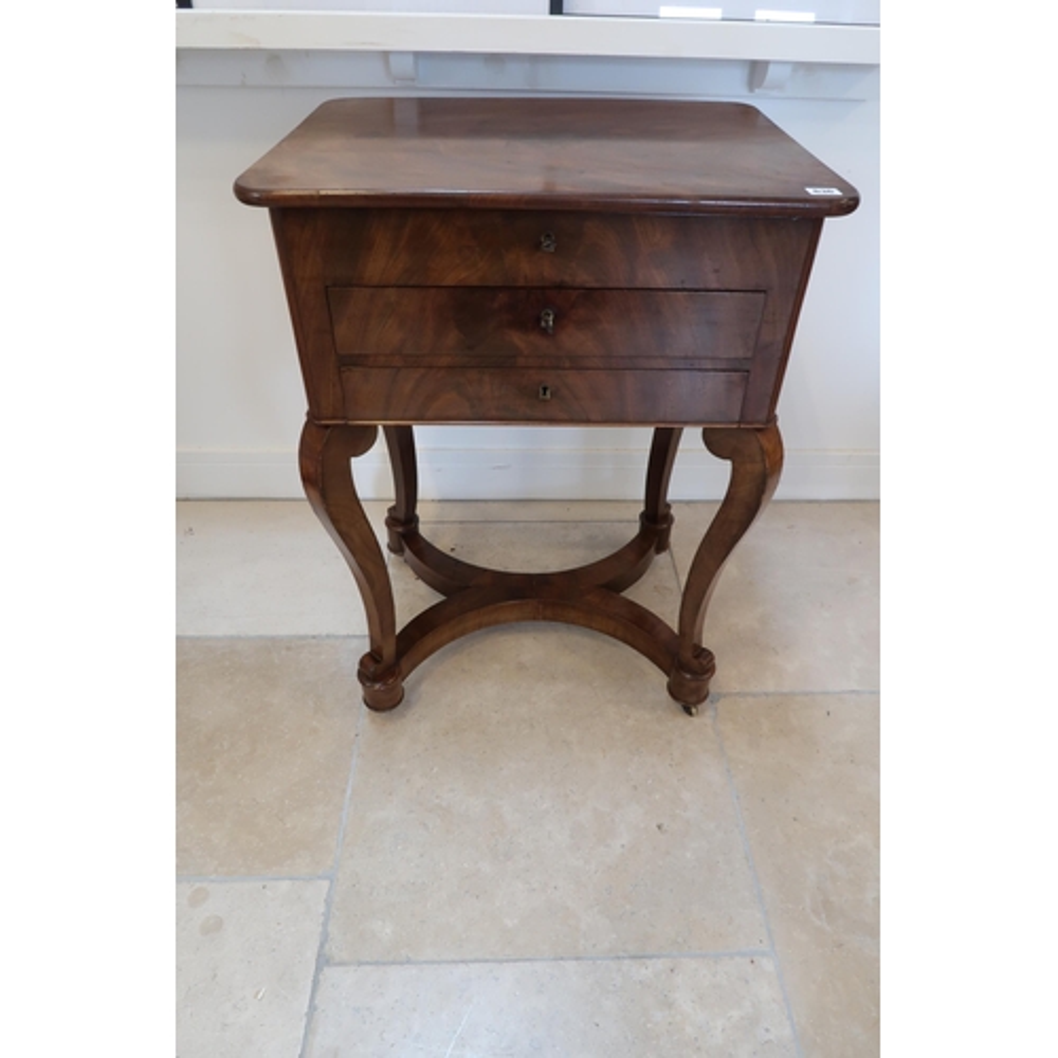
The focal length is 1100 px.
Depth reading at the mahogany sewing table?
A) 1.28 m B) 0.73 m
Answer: A) 1.28 m
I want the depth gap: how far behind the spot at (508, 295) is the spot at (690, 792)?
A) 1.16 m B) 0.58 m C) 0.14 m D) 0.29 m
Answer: D) 0.29 m
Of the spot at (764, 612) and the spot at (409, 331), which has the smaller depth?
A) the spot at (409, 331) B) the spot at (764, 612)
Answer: A) the spot at (409, 331)
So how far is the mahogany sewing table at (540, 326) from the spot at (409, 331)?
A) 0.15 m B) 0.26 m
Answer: A) 0.15 m
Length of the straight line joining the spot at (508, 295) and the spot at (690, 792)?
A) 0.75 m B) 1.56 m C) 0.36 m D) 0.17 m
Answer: A) 0.75 m
